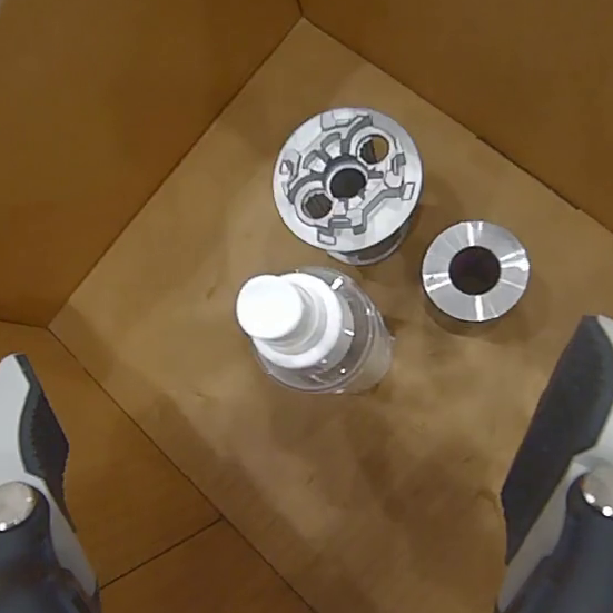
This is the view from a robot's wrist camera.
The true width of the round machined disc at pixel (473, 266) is 0.042 m.
